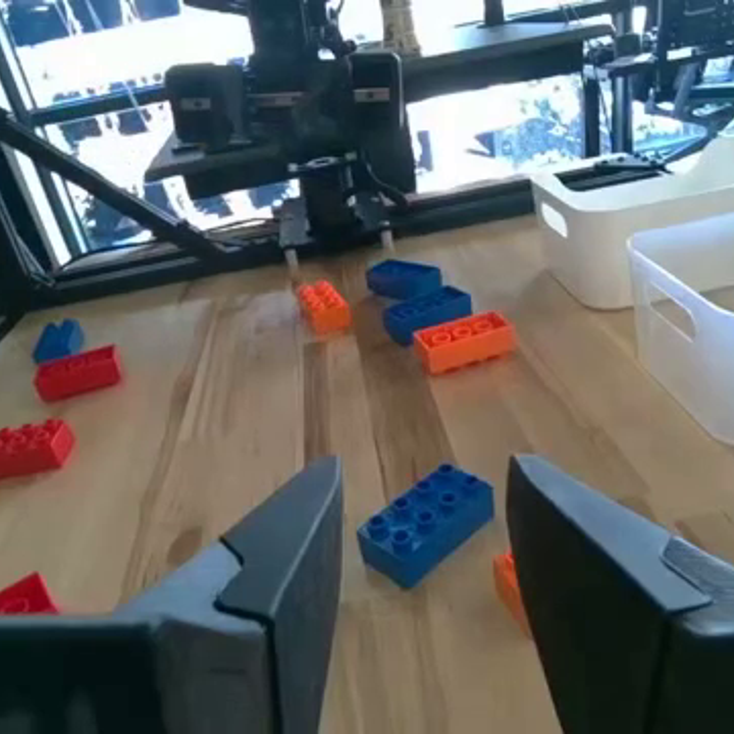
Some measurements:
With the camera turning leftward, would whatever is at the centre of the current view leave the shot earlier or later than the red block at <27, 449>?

Earlier

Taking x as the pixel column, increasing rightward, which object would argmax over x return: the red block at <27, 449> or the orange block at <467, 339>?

The orange block

